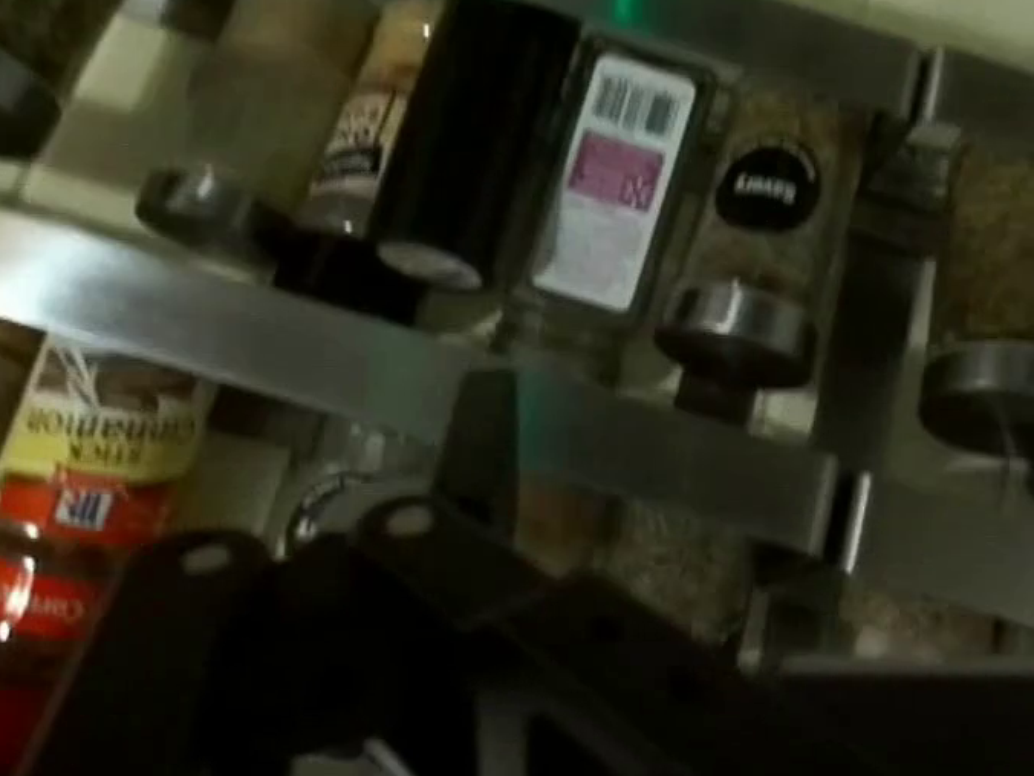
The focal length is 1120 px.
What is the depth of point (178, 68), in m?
0.369
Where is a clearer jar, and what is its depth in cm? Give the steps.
Pixel: (739, 326)
Opposite edges: (726, 384), (799, 93)
Span in the image = √((799 − 726)² + (384 − 93)²) = 300 px
Physical span ≈ 8.4 cm
Depth = focal length × physical span / span in the image = 1120 × 8.4 / 300 = 31.4 cm
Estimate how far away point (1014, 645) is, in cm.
29.0
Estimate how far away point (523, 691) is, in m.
0.090
